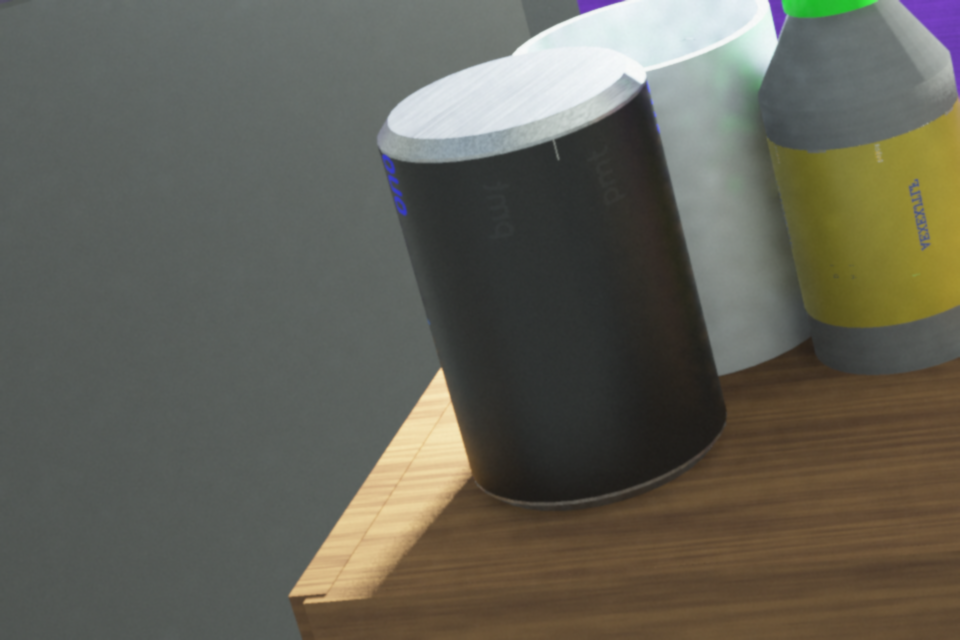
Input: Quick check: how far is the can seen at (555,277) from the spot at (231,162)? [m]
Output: 1.54
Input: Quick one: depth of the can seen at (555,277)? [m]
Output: 0.64
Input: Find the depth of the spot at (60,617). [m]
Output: 2.27
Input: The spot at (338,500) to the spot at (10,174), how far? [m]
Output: 0.43
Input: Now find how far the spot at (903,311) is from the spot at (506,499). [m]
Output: 0.12
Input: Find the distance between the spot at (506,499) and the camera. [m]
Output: 0.67
